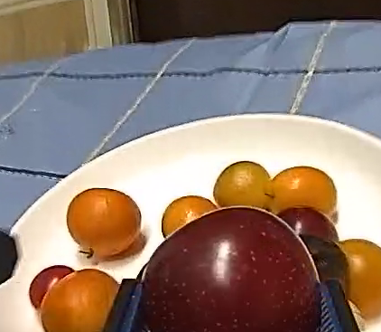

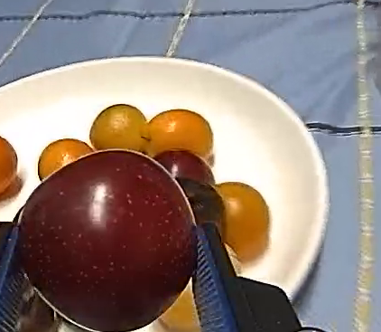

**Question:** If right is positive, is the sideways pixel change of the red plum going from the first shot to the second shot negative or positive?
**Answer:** negative

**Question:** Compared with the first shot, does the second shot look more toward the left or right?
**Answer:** right

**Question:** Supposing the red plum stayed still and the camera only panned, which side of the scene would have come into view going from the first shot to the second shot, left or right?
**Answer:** right

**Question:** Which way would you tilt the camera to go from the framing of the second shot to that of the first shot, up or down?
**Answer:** up

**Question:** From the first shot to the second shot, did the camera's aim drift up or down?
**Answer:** down

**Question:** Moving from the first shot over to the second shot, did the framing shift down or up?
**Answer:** down

